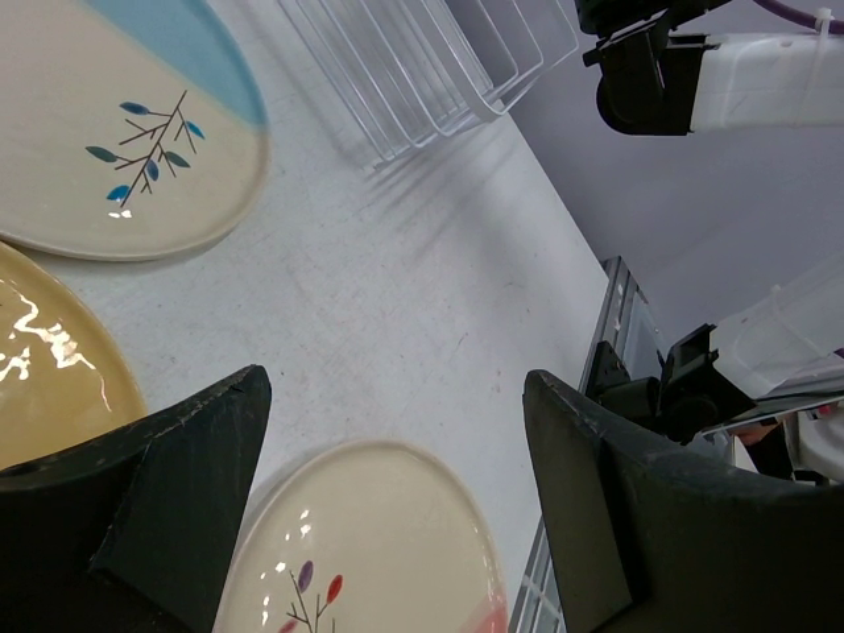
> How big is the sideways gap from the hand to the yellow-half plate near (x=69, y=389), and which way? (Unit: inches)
left 5.4 in
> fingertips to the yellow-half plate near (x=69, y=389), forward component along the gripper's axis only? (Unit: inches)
about 1.2 in
